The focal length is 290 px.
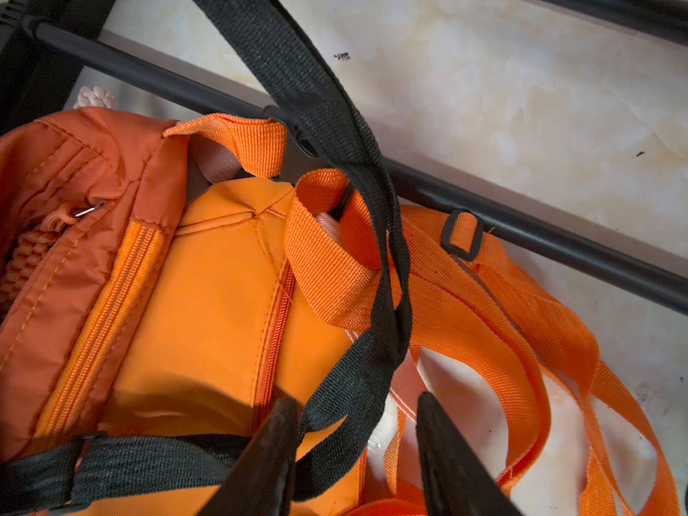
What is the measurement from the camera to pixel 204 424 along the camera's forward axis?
18.2 cm

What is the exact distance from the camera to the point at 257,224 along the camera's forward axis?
178 millimetres

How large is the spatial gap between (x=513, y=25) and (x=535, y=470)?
297 millimetres

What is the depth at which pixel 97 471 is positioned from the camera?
0.156 m

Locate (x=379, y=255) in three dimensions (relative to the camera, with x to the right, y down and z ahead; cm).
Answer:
(1.7, -0.1, 13.8)

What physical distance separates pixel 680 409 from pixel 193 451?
0.974 feet

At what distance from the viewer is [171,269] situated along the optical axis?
0.594 feet

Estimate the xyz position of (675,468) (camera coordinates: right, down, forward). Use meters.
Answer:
(0.211, 0.125, 0.179)

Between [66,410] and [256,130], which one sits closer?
[256,130]

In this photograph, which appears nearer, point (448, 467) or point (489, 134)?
point (448, 467)

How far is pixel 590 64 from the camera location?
0.663 feet

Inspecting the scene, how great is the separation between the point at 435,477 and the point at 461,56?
24.9 centimetres

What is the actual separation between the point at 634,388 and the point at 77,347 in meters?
0.338

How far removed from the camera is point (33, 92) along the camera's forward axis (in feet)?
0.759

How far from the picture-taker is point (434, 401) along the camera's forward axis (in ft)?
0.283

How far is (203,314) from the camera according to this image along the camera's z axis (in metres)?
0.181

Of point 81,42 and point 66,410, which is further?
point 81,42
